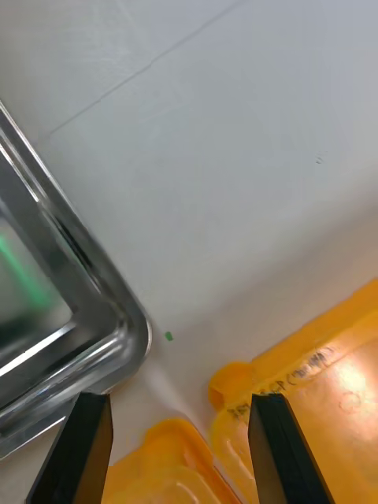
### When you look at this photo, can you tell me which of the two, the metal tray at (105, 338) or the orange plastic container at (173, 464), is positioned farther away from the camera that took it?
Of the metal tray at (105, 338) and the orange plastic container at (173, 464), the camera is farther from the metal tray.

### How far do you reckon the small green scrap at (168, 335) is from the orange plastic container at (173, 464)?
Taking depth into account, the small green scrap at (168, 335) and the orange plastic container at (173, 464) are 92 mm apart.

